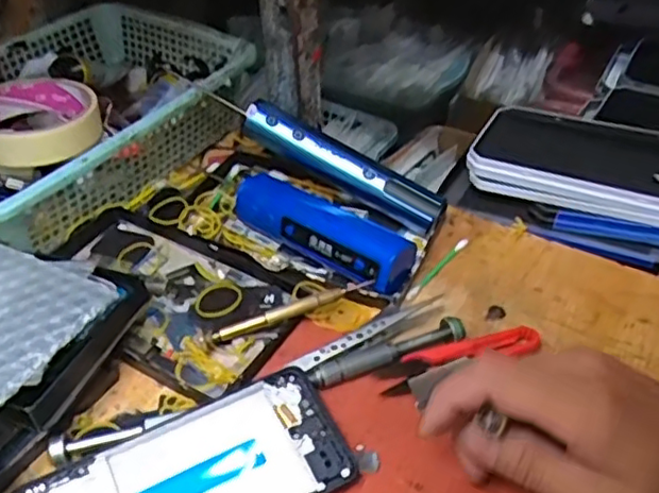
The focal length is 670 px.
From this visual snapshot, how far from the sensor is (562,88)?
65.1 cm

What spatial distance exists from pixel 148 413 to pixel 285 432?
82 millimetres

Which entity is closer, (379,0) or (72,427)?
(72,427)

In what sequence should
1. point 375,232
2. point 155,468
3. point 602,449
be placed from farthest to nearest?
point 375,232 → point 155,468 → point 602,449

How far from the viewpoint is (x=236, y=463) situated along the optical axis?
0.336 m

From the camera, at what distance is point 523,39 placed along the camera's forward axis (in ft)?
2.650

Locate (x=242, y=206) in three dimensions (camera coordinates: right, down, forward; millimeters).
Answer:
(-60, -28, 468)

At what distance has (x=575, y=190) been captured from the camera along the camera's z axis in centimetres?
46.7

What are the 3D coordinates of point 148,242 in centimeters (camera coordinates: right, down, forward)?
(-12.5, -0.3, 46.4)

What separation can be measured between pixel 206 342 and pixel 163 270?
0.259 ft

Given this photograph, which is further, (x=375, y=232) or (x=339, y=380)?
(x=375, y=232)

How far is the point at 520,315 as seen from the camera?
1.375ft

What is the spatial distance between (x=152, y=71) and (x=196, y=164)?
0.117m

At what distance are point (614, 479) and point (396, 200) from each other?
23.2cm

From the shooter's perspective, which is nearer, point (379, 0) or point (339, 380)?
point (339, 380)

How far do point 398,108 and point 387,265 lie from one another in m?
0.397

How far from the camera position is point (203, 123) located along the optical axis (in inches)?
20.92

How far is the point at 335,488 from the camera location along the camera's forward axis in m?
0.332

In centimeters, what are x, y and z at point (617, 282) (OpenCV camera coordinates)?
(18.6, 2.3, 43.4)

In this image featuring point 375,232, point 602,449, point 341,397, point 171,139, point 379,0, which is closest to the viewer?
point 602,449

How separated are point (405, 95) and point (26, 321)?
54.0cm

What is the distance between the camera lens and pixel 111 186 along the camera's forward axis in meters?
0.471

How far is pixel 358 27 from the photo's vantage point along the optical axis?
2.673 ft
